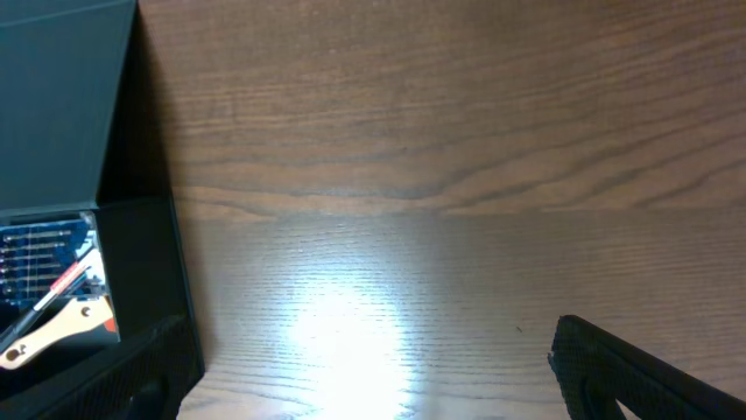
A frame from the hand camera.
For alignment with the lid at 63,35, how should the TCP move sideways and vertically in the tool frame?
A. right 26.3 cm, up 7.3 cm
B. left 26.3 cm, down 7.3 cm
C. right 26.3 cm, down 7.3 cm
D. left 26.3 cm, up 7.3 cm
D
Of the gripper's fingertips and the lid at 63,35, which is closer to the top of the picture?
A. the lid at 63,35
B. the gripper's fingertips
A
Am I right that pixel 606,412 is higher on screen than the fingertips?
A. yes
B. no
B
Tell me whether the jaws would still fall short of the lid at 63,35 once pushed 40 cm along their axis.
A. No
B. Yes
A
